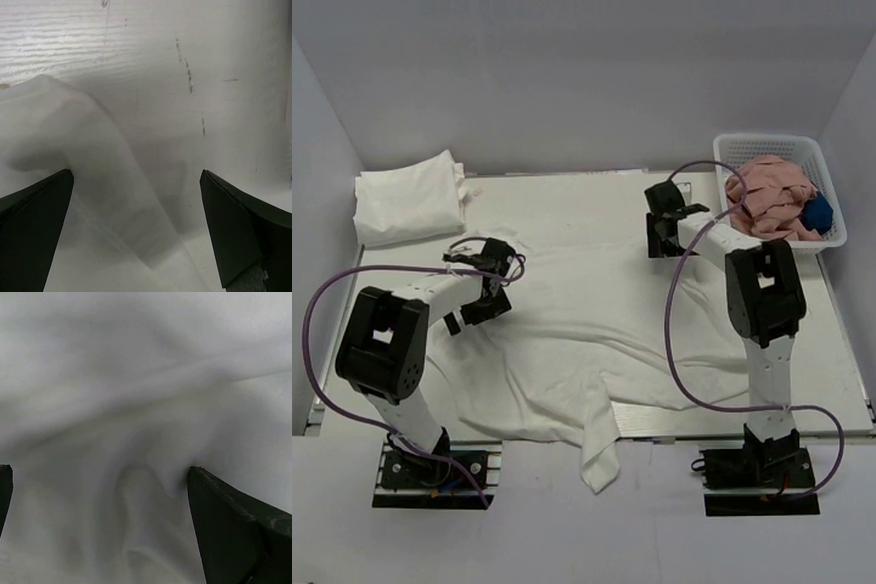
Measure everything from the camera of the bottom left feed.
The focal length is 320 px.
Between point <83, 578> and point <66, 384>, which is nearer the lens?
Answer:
point <66, 384>
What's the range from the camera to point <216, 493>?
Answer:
~11.2 centimetres
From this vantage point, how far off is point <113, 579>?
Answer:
~17.9 centimetres
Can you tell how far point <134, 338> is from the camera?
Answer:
~13.5 centimetres
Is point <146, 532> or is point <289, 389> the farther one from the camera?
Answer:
point <146, 532>
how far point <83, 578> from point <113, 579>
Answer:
~1.9 centimetres
